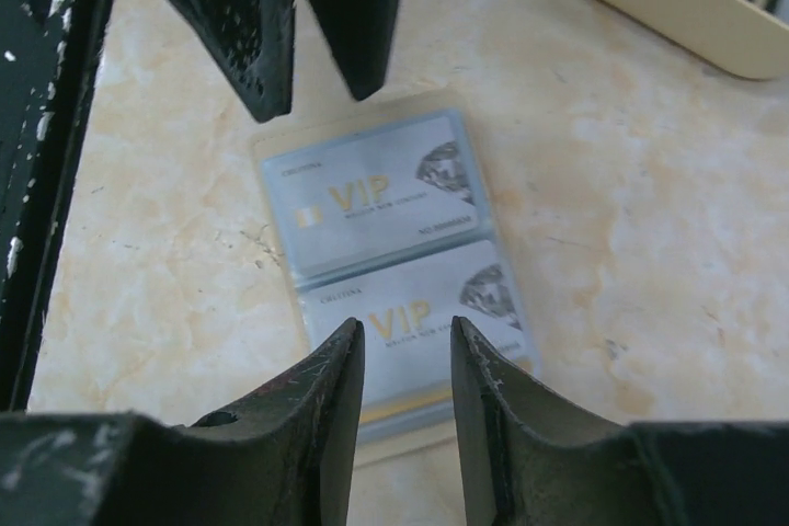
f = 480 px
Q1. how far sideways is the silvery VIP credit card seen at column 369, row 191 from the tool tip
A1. Left: 0.7 inches.

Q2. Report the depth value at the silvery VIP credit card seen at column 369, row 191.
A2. 8.6 inches.

